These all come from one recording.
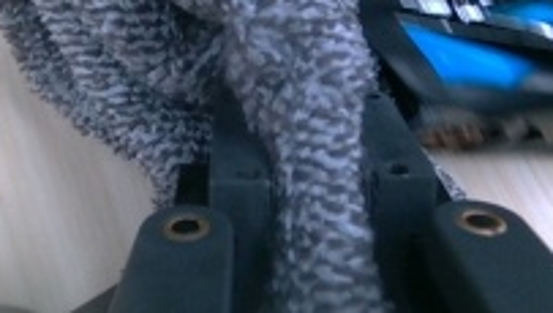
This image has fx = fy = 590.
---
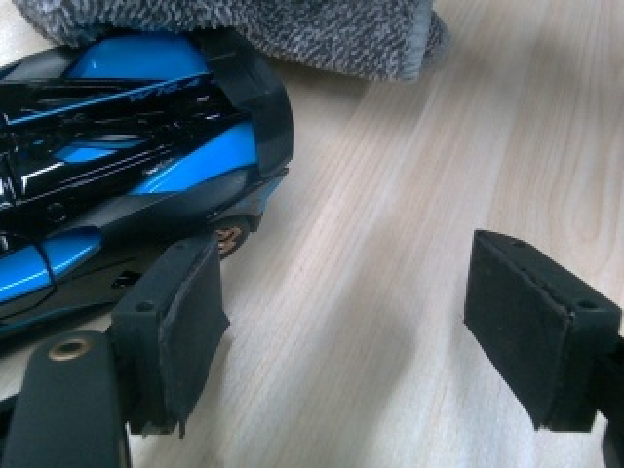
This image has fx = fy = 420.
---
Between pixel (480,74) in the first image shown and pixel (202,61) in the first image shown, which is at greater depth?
Pixel (480,74) in the first image shown
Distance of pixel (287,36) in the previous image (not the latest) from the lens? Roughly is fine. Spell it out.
Eighty-four millimetres
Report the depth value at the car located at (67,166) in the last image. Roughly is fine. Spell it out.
Eighty-eight millimetres
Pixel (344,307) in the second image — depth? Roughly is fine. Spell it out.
One hundred twenty millimetres
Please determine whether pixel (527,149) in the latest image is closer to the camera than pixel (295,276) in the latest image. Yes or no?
No
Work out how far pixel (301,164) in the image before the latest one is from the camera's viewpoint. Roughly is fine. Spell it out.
Eighty millimetres
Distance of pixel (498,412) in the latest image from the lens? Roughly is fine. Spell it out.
One hundred fourteen millimetres
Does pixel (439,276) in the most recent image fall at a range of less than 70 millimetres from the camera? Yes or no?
No
